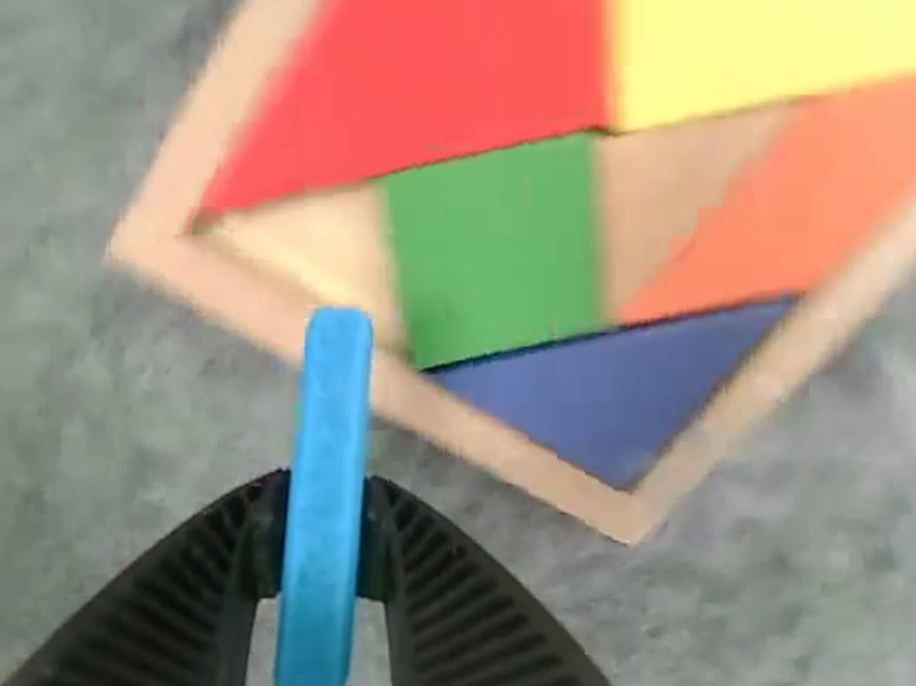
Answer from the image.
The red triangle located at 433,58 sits 0.126 m from the camera.
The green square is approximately 0.035 m in width.
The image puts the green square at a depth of 0.141 m.
